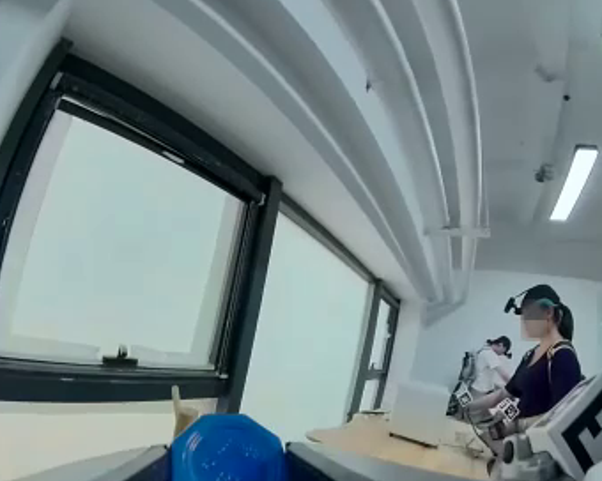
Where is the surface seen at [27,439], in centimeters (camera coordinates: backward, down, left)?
(-32.9, 49.6, 71.2)

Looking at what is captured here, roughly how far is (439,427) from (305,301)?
982 mm

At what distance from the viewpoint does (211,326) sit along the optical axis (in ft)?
3.226

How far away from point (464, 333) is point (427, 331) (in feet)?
1.746

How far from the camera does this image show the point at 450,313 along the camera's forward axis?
3746 mm

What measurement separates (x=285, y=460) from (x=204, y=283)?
37.86 inches

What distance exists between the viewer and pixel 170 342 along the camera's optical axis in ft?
2.685

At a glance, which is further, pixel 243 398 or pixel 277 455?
pixel 243 398

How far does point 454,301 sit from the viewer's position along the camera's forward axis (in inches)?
148.92

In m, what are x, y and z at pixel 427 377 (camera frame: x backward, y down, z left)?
(-3.431, 1.803, -1.885)

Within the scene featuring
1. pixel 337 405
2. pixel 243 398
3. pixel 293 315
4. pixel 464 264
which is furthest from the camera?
pixel 464 264

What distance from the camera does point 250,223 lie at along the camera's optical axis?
1121 mm

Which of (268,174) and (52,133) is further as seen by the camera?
(268,174)

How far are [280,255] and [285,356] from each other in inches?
21.63

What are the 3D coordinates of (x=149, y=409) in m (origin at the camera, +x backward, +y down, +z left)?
(-0.670, 0.558, 0.494)

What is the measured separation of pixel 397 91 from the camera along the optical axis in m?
0.949

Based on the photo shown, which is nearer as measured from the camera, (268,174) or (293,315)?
(268,174)

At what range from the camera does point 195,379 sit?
803 millimetres

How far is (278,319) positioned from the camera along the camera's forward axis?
1.316 metres

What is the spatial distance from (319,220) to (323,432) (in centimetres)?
112.9

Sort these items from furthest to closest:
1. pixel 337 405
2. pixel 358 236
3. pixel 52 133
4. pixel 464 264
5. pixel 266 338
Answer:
pixel 464 264 > pixel 337 405 > pixel 358 236 > pixel 266 338 > pixel 52 133

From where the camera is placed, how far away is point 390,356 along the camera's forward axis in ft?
10.565

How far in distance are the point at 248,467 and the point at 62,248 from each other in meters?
0.791
